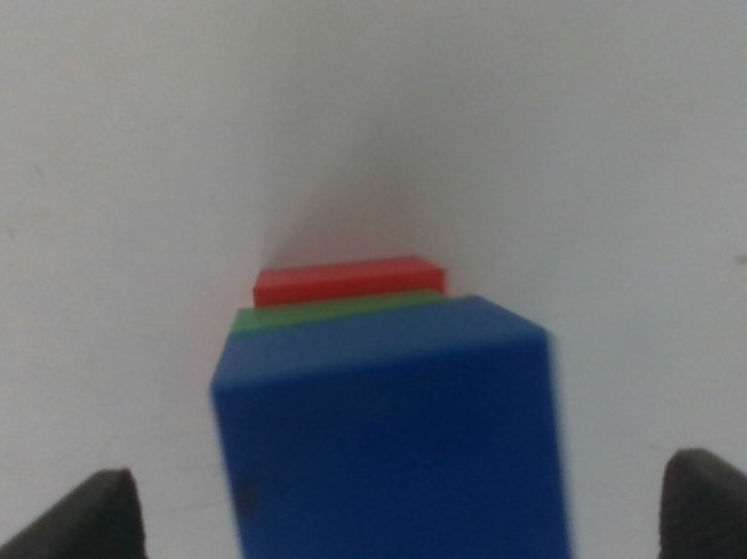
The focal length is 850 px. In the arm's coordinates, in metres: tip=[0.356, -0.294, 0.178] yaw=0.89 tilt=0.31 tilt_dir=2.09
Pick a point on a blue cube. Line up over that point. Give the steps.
Blue cube: at (393, 468)
Where the gripper would land: (384, 443)
Error right in the image ≈ 0.002 m
Error up in the image ≈ -0.005 m
Image right, in the arm's axes = (cos(yaw), sin(yaw)) = (cos(0.89), sin(0.89)) = (0.629, 0.777)
Image up, in the arm's axes = (-sin(yaw), cos(yaw)) = (-0.777, 0.629)
Move = error right * image right + error up * image up = 0.002 * (0.629, 0.777) + (-0.005) * (-0.777, 0.629) = (0.005, -0.002) m
Goal = tip + move = (0.356, -0.294) + (0.005, -0.002) = (0.361, -0.296) m
Distance to move = sqrt(0.005^2 + (-0.002)^2) = 0.005 m
Lined up already (within 0.02 m)? 0.005 < 0.02, so yes
